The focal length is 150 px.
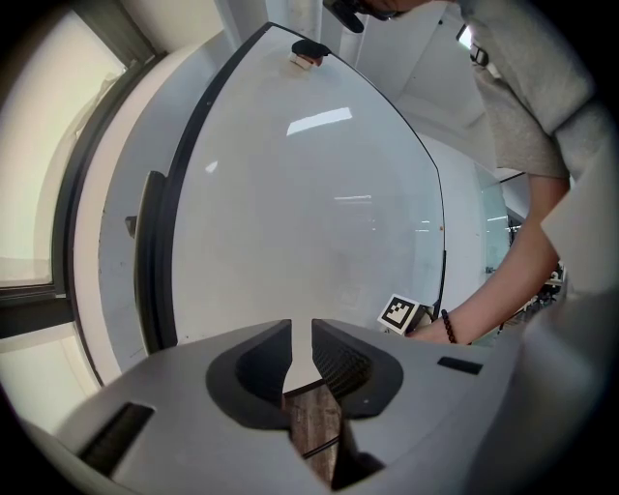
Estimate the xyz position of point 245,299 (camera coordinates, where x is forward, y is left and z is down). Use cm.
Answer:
(16.7, 7.7, 6.5)

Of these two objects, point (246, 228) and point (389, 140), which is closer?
point (246, 228)

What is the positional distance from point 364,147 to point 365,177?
0.267 feet

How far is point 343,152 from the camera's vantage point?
0.824ft

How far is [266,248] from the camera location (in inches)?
7.11

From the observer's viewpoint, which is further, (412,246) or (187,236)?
(412,246)

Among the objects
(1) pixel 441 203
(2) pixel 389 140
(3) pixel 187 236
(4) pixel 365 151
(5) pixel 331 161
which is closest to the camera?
(3) pixel 187 236

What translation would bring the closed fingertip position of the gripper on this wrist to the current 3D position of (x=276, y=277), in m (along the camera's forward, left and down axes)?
(0.078, 0.050, -0.013)

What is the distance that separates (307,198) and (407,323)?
0.27m

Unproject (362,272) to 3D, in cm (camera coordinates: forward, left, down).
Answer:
(27.9, -10.9, 5.0)

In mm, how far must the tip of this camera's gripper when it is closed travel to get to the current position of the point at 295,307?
103

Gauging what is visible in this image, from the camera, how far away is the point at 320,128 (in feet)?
0.73

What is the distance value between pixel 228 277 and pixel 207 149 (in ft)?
0.52

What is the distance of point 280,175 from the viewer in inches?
7.38

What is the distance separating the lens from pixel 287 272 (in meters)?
0.20

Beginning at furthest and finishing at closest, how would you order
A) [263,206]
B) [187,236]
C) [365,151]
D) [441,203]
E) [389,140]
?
[441,203], [389,140], [365,151], [263,206], [187,236]

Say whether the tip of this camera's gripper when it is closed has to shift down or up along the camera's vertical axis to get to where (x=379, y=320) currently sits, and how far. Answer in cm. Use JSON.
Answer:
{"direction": "down", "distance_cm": 9.6}

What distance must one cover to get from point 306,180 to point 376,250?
0.21 metres

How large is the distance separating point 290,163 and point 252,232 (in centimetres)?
11.4

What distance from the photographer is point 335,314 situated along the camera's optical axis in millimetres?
245

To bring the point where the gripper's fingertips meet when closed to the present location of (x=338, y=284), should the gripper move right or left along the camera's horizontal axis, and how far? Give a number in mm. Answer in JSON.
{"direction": "right", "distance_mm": 45}

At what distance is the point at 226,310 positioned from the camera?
15.4cm

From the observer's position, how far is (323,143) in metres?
0.23

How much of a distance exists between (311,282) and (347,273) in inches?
3.07

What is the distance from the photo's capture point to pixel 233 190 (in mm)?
157

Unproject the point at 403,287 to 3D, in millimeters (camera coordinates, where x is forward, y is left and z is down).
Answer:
(393, -295, 125)
